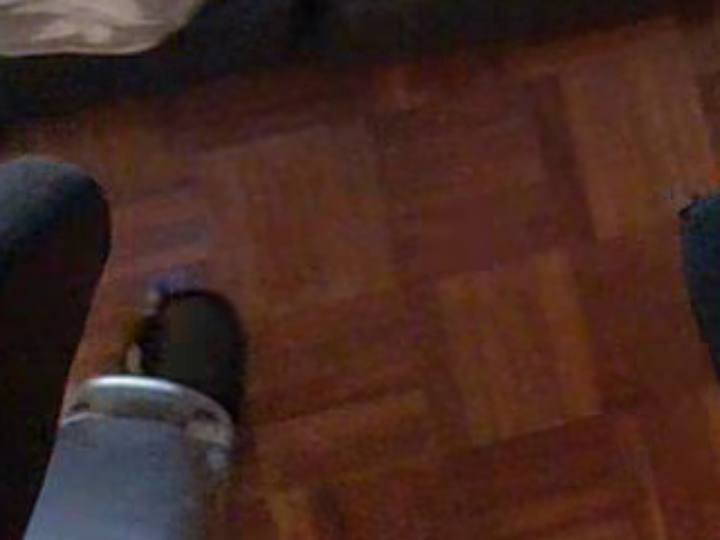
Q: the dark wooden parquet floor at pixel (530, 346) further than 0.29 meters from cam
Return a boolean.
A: True
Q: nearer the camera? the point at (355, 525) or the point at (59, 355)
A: point at (59, 355)
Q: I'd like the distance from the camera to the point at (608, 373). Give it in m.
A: 0.708
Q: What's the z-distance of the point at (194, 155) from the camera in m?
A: 0.663
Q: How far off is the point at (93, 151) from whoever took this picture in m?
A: 0.658
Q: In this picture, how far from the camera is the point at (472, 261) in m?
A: 0.689
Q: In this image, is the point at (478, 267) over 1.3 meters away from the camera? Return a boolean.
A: False
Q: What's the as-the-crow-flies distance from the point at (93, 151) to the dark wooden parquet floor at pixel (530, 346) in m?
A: 0.358
